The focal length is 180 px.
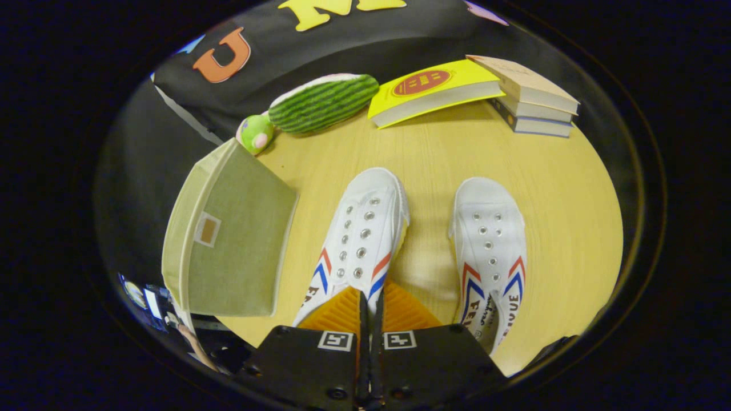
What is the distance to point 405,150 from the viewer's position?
1.011 ft

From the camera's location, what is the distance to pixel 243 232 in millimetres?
214

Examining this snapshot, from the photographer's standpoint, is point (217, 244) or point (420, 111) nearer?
point (217, 244)

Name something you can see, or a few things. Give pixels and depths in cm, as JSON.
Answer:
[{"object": "fabric storage box", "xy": [228, 240], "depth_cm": 18.8}, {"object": "plush toy", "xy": [322, 103], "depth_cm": 32.7}]

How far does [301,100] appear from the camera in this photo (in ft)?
1.039

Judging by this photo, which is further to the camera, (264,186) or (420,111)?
(420,111)

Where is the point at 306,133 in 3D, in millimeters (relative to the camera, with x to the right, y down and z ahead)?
(-177, -235, 450)

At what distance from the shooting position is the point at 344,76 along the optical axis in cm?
31.1

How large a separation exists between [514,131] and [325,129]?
1.451 ft

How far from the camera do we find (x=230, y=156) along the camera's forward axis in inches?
7.39

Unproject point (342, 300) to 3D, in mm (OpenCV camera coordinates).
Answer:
(-19, 70, 105)

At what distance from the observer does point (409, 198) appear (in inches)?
10.17

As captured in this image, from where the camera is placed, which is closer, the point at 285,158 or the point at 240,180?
the point at 240,180

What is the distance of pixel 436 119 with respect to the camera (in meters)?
0.325

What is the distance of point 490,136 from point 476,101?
0.155 metres

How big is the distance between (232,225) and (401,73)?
0.639m

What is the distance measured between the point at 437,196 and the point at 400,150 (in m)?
0.126

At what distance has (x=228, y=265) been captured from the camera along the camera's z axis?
179mm
